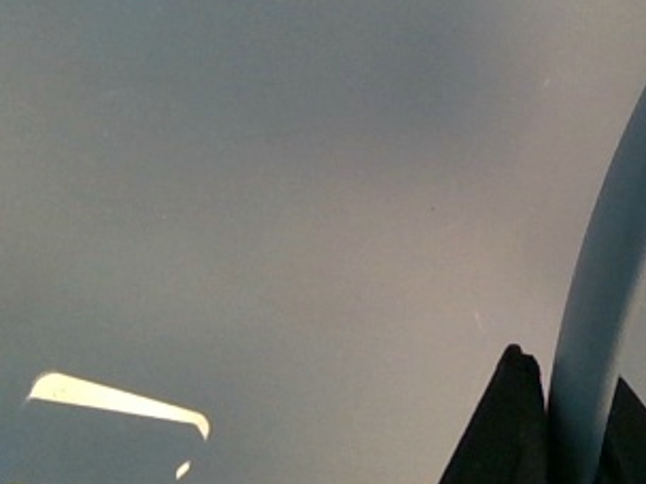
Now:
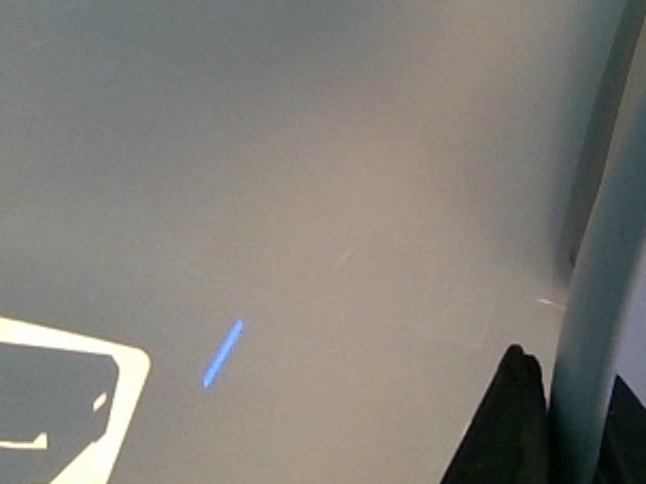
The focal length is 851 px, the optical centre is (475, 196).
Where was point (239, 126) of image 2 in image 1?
[320, 203]
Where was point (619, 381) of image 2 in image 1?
on the gripper
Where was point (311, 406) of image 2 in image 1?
[377, 476]
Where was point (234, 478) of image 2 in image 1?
out of view
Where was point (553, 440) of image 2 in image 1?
on the gripper
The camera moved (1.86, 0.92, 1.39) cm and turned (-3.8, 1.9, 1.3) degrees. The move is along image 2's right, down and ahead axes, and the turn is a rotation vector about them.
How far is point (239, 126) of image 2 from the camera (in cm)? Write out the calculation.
Match in image 1: (320, 203)
Lens distortion: small
Without the rotation = (320, 203) rotated by (3.8, -1.9, -1.3) degrees = (290, 150)
Disparity in x = 290 − 239 = 51 px
Pixels from centre = 290 − 475 = -185 px
Depth = (focal length × move right − pixels from centre × move ahead) / disparity = (851 × 1.86 − (-185) × 1.39) / 51 = (1582.86 − (-257.15)) / 51 = 1840.01 / 51 = 36.1 cm
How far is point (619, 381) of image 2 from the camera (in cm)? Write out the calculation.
Match in image 1: it moves with the camera, so can't triangulate
Depth by eye ≈ 8.8 cm
